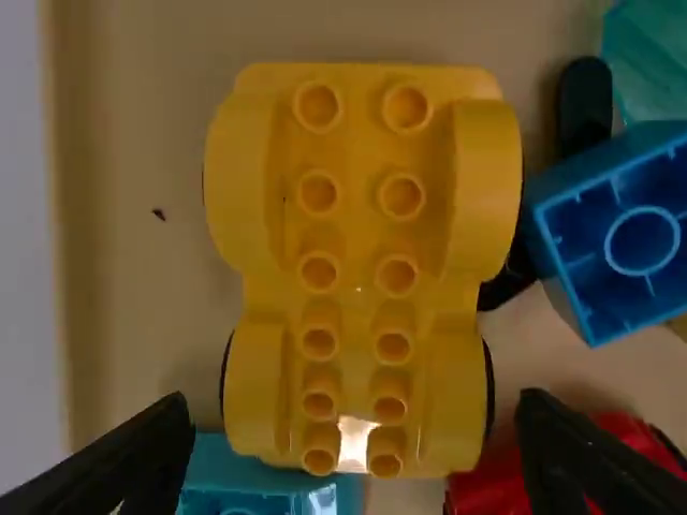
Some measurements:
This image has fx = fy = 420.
line length the spot at pixel <551, 363> to the blue block seen at <616, 231>: 4.7 centimeters
farther from viewpoint the teal block seen at <246, 482> vs the blue block seen at <616, 231>: The teal block
range to the spot at pixel <503, 433>: 12.4 centimeters
